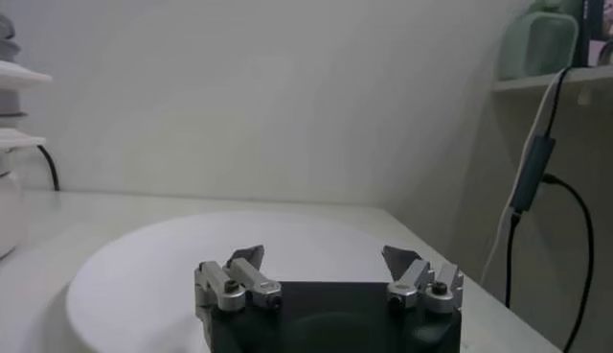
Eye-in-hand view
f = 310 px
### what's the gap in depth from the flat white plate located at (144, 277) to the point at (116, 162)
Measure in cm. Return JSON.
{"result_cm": 30.4}

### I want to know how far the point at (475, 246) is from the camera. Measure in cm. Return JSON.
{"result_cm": 77.7}

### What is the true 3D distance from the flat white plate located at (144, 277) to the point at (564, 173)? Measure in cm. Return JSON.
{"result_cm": 89.0}

